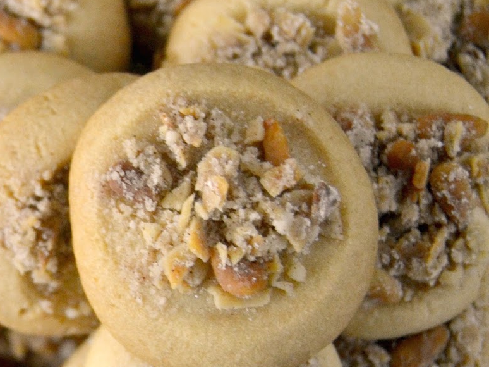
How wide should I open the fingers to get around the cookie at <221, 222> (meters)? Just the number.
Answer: 0.062
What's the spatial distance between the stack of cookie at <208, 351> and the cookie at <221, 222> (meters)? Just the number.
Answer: 0.025
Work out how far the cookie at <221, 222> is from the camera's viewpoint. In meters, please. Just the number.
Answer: 0.251
